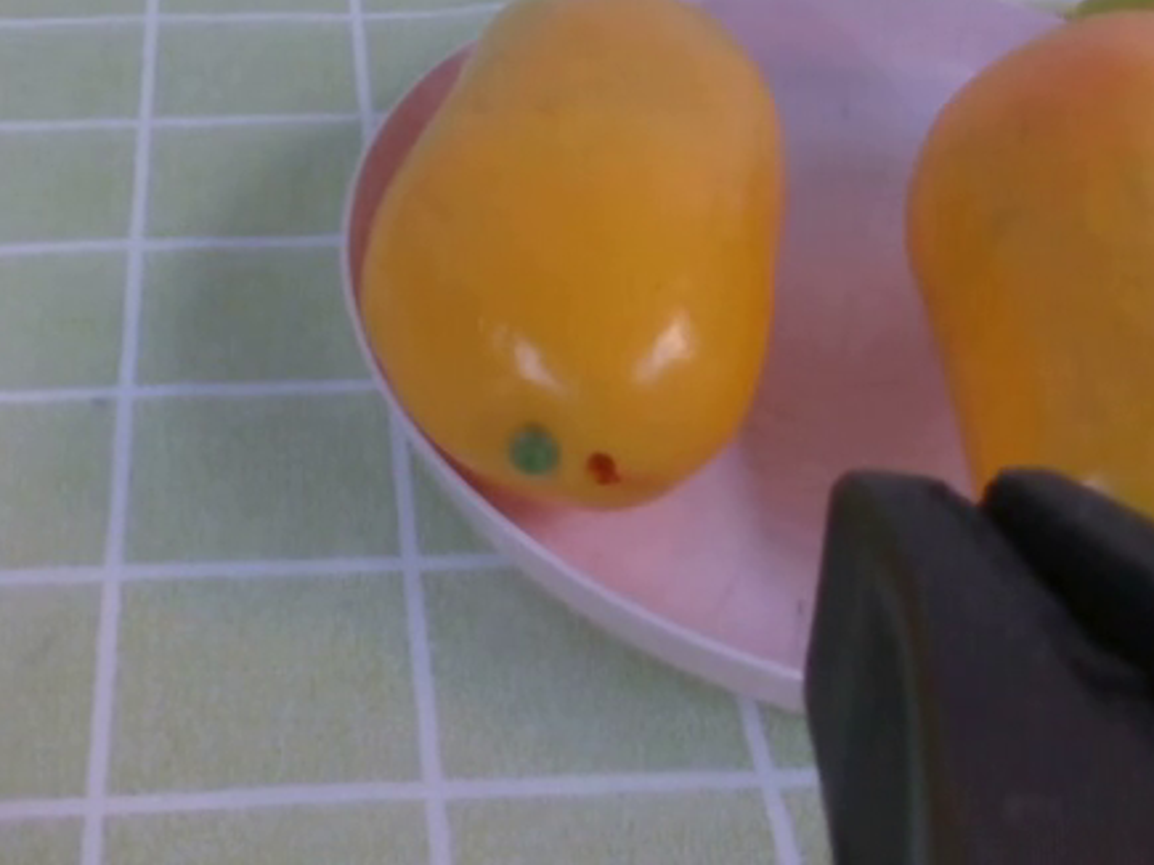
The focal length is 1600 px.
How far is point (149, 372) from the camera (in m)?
0.290
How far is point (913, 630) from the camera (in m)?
0.087
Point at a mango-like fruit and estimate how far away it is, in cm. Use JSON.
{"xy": [566, 298], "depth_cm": 22.5}
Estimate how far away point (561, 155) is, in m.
0.241
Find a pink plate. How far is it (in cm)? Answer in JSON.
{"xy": [701, 577], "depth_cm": 25.5}
